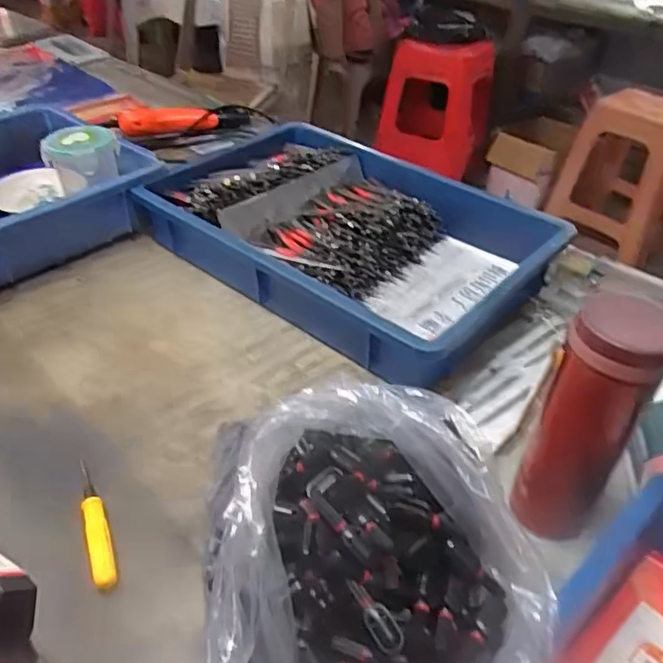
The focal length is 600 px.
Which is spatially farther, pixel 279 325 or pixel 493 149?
pixel 493 149

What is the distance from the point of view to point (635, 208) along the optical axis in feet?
5.99

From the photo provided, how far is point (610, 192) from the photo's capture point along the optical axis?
2.15 metres

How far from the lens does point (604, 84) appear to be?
2.15m

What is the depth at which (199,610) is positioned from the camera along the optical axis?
395mm

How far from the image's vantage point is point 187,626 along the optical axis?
387 millimetres

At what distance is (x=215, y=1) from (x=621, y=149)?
1644mm

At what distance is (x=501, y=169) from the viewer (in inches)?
82.48

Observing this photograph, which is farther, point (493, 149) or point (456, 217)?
point (493, 149)

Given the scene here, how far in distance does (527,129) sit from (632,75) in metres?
0.38

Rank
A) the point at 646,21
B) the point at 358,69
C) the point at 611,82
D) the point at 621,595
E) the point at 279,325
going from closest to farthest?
1. the point at 621,595
2. the point at 279,325
3. the point at 646,21
4. the point at 611,82
5. the point at 358,69

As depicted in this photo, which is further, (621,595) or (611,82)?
(611,82)

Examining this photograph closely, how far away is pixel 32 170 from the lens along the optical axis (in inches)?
31.52

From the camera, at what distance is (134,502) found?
0.46m

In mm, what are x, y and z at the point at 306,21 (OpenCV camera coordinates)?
(-94, -1193, 2328)

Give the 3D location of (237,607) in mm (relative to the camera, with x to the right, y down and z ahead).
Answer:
(-45, 133, 292)

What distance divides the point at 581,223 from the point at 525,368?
1.43 m

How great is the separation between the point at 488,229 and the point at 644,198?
1.33 metres

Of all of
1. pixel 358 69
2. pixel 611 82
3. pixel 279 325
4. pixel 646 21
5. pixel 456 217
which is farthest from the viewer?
pixel 358 69

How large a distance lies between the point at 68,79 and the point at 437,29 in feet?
4.45

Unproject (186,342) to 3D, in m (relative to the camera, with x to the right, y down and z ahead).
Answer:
(-0.145, 0.011, 0.607)

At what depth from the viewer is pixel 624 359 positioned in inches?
13.66

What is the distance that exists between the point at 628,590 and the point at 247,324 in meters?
0.41
